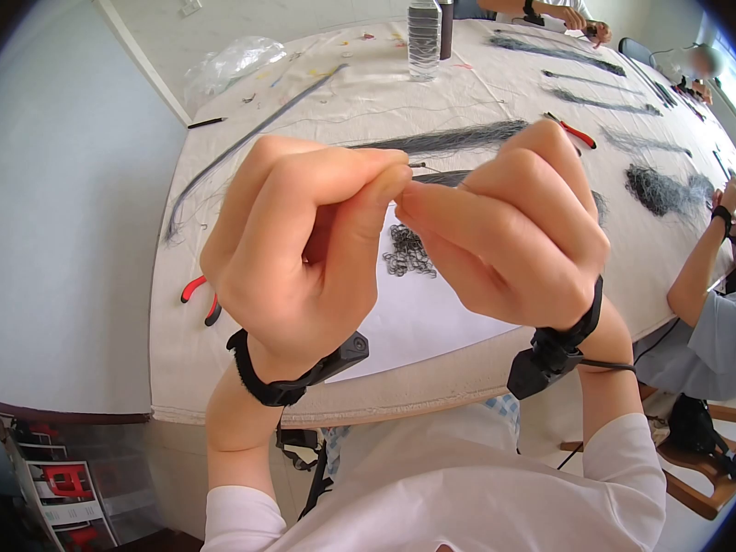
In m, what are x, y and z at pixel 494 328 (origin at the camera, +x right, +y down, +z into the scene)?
(0.149, 0.062, 0.304)

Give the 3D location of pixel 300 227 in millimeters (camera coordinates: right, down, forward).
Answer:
(-19, -14, 78)

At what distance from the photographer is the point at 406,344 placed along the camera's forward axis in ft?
1.019

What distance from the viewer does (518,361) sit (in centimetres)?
17.4

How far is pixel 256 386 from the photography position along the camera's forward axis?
0.537ft

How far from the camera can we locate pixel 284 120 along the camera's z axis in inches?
17.98

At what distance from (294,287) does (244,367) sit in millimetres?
113

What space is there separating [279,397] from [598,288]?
0.774ft

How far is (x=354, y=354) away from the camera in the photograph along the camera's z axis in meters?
0.207

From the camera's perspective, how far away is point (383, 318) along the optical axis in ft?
1.057

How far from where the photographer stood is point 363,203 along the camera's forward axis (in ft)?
0.295

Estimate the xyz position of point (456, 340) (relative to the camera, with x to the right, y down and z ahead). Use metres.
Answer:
(0.101, 0.073, 0.303)

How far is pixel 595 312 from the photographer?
0.493 ft

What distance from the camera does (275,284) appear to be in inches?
3.20
